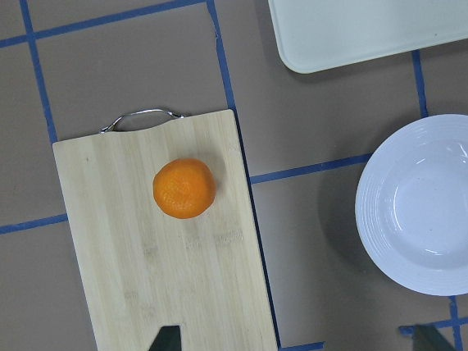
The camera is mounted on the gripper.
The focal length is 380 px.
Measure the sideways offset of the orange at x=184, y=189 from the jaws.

left by 10.3cm

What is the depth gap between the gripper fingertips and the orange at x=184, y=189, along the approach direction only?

26.7cm

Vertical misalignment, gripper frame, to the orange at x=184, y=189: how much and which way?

up by 3.8cm

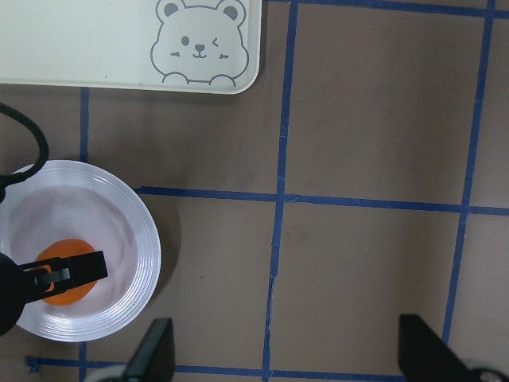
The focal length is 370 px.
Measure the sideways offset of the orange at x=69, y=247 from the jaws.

left by 23.0cm

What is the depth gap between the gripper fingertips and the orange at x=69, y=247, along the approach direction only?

26.8cm

